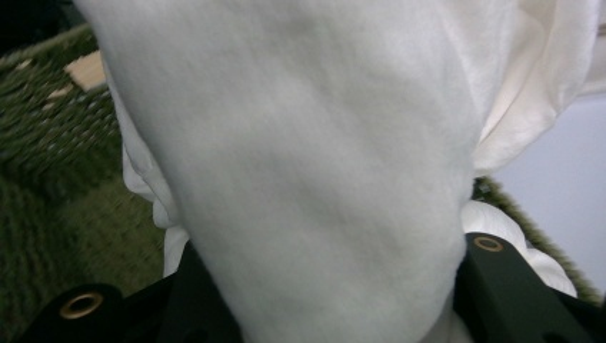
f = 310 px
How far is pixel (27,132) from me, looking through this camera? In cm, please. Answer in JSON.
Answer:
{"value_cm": 23.4}
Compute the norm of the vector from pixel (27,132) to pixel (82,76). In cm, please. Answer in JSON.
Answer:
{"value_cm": 6.4}
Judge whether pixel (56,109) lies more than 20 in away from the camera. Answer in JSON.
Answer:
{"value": false}
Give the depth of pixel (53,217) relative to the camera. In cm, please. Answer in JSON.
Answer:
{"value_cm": 26.2}
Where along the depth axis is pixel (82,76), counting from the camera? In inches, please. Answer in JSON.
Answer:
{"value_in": 8.8}
